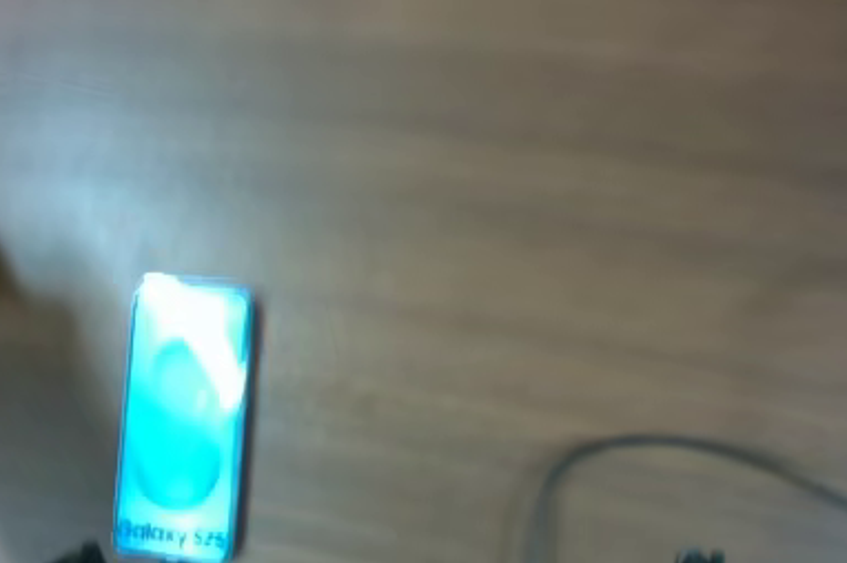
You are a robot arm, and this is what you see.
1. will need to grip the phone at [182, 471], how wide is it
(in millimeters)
Just about 72 mm.
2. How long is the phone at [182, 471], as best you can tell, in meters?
Estimated 0.151 m.
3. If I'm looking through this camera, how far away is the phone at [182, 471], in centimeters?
About 38.8 cm.
